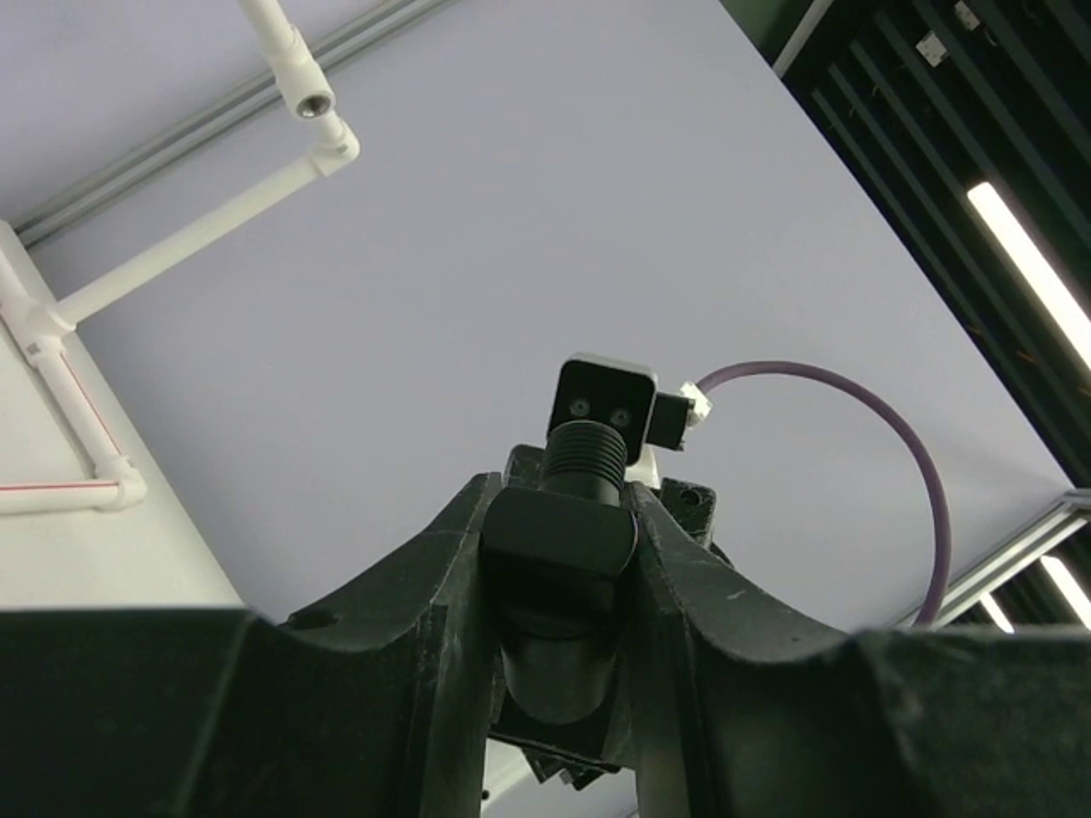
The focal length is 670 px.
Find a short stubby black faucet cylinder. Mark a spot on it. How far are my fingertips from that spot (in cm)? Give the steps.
Where the fingertips would meet: pixel (558, 496), depth ≈ 14.9 cm
Short stubby black faucet cylinder: pixel (585, 450), depth ≈ 14.3 cm
Ahead = object depth − fingertip depth = 14.3 − 14.9 = -0.6 cm
Right of the fingertips ≈ 0.6 cm
Down from the fingertips ≈ -1.0 cm
Total distance = √(ahead² + right² + down²) = √((-0.6)² + 0.6² + (-1.0)²) = 1.3 cm
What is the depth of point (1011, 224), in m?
1.912
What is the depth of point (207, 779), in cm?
3.1
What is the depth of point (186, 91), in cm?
80.4
